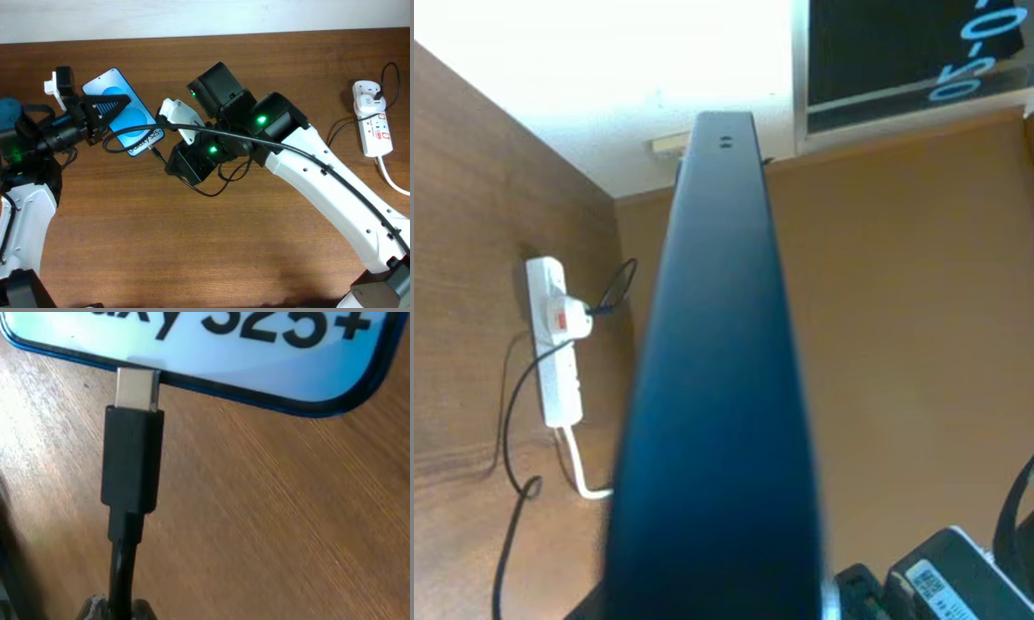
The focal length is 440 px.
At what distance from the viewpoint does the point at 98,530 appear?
1.273 ft

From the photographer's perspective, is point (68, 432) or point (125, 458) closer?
point (125, 458)

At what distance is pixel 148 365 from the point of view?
7.6cm

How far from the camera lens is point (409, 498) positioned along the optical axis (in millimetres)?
317

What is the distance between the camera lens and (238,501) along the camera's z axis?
352mm

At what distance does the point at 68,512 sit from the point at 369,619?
0.258 m

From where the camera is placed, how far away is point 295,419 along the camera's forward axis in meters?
0.345

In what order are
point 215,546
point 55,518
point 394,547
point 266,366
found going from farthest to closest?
1. point 55,518
2. point 215,546
3. point 394,547
4. point 266,366

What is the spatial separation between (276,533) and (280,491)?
31mm

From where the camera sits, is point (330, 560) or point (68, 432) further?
point (68, 432)

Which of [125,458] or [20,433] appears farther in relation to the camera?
[20,433]

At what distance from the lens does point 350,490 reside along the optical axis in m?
0.329

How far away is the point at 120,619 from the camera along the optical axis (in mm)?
86

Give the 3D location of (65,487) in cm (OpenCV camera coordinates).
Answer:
(-13.4, 2.1, 40.4)

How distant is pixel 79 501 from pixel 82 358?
1.100 ft

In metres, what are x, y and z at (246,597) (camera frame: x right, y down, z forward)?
(0.030, 0.100, 0.343)

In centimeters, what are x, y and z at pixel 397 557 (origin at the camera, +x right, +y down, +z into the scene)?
(12.4, 6.0, 31.6)

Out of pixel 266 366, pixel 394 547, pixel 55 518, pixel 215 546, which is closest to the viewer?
pixel 266 366

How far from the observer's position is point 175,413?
14.83 inches

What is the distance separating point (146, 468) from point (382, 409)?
28.1cm

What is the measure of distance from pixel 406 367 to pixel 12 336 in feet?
0.985

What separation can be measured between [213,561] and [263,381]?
298 mm

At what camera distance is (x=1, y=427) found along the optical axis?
0.438 m
